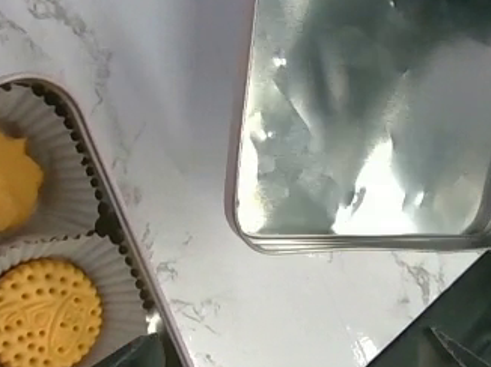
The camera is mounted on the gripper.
Is the tray seen at column 407, row 24 rightward of where the gripper currently is?
Answer:
yes
Should you shift left or right to be lined up with the round orange cookie seen at column 41, row 315?
Answer:
left
how far forward along the tool axis is the round orange cookie seen at column 41, row 315 relative to the finger tips
[metres] Round it. Just the number.
Answer:
0.06
